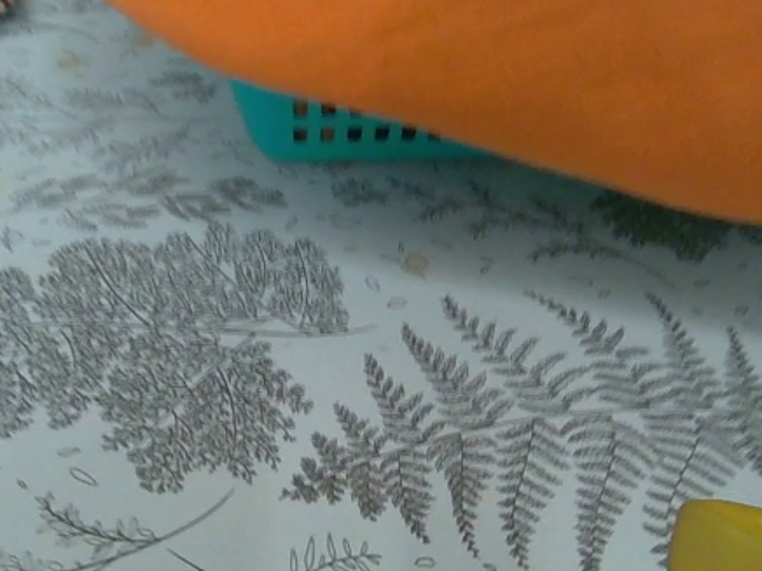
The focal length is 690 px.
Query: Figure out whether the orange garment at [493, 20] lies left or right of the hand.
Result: right
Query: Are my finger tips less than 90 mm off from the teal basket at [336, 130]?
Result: no
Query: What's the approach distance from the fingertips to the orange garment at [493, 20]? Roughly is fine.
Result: approx. 103 mm
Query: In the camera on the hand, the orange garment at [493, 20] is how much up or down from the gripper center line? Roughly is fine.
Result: 60 mm up
